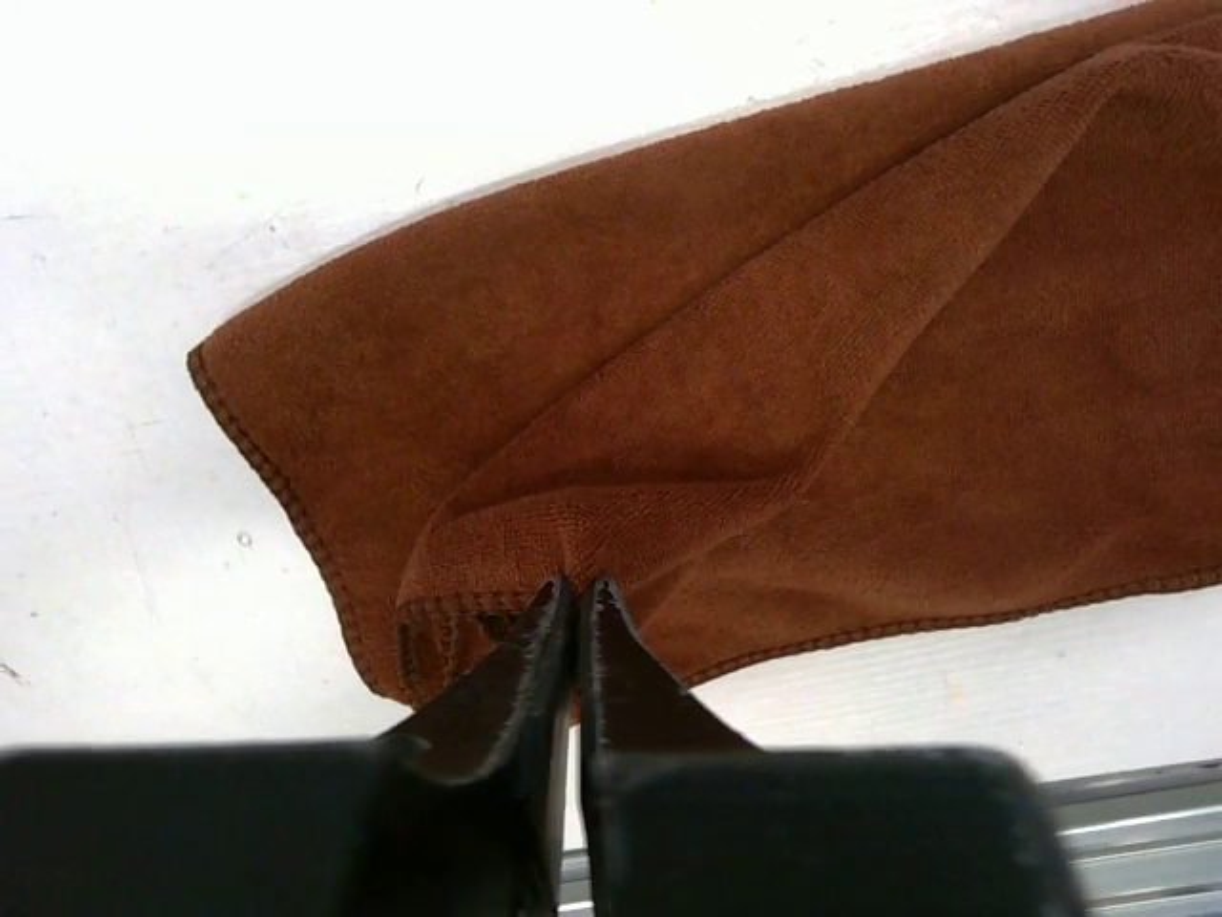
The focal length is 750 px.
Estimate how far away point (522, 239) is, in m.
0.173
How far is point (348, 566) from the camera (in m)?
0.203
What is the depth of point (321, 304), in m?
0.177
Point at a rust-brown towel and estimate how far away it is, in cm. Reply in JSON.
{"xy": [854, 363], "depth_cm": 17.4}
